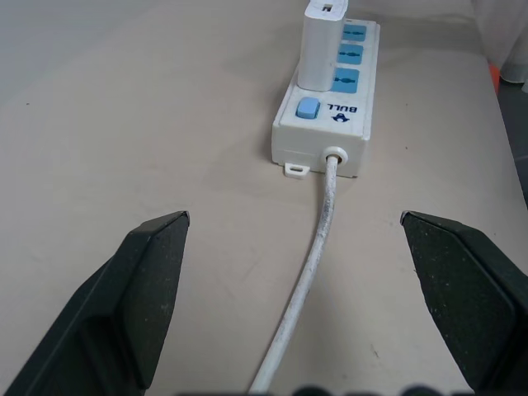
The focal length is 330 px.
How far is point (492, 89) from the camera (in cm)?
26.9
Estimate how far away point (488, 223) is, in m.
0.181
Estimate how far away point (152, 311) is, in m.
0.072
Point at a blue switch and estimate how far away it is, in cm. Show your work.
Location: (307, 108)
Edge pixels: (298, 105), (318, 110)
Span in the image = sqrt((318 - 298)^2 + (110 - 105)^2) = 21 px
True span: about 1.2 cm
Distance from the camera = focal length * true span / span in the image = 330 * 1.2 / 21 = 18.9 cm
